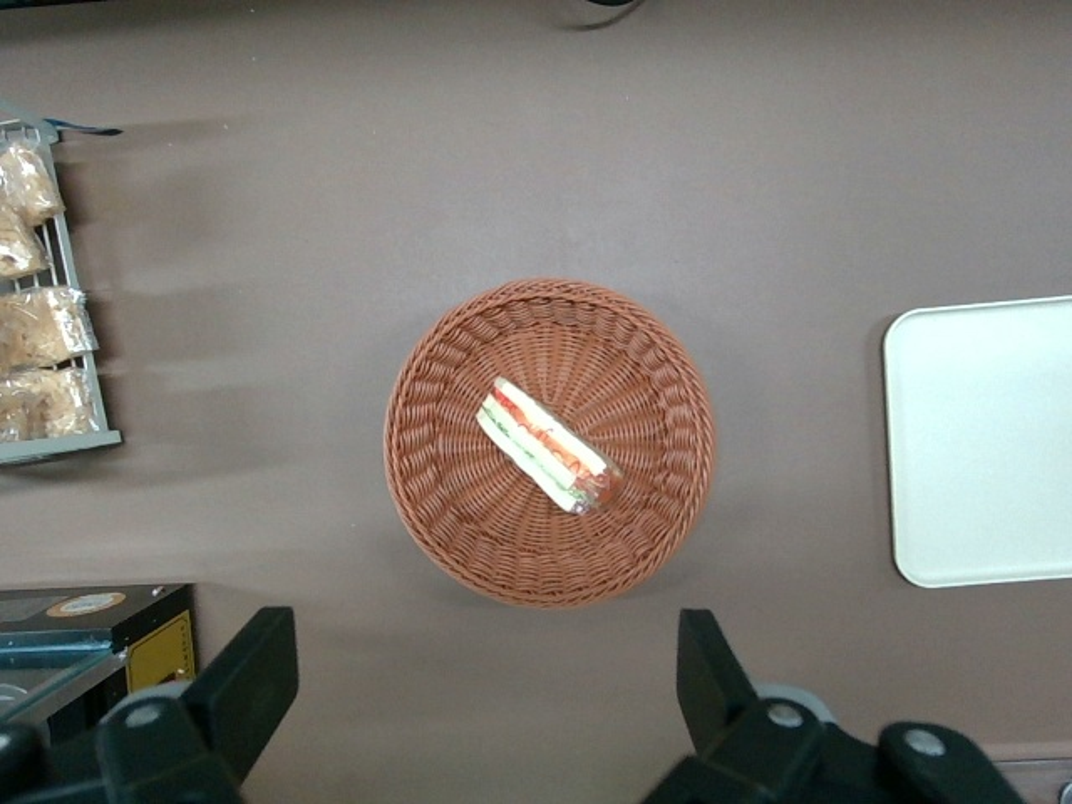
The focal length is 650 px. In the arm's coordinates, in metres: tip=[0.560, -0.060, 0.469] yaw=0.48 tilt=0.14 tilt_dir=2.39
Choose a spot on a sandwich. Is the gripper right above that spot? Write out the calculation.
Sandwich: pixel (548, 446)
Spot straight below the gripper: (545, 461)
Error right in the picture ≈ 0.002 m
Error up in the picture ≈ 0.011 m
Picture right, in the arm's axes = (cos(yaw), sin(yaw)) = (cos(0.48), sin(0.48)) = (0.887, 0.462)
Picture up, in the arm's axes = (-sin(yaw), cos(yaw)) = (-0.462, 0.887)
Move = error right · picture right + error up · picture up = 0.002 · (0.887, 0.462) + 0.011 · (-0.462, 0.887) = (-0.003, 0.011) m
Target = tip + move = (0.560, -0.060) + (-0.003, 0.011) = (0.557, -0.049) m
Length of the move = √((-0.003)² + 0.011²) = 0.011 m
Lined up (within 0.02 m)? 0.011 < 0.02, so yes
